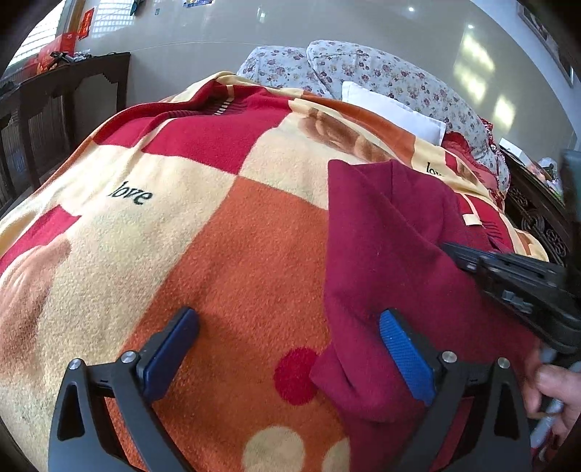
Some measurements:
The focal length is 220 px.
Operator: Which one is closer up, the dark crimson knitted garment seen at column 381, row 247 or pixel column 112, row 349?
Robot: Pixel column 112, row 349
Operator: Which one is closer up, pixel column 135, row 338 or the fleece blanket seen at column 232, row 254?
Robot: Pixel column 135, row 338
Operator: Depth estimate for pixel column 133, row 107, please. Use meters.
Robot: Approximately 0.211 meters
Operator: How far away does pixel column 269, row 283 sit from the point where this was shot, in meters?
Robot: Approximately 0.129 meters
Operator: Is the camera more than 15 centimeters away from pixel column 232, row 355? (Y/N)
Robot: N
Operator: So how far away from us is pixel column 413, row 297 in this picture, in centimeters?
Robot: Approximately 12.1 centimeters
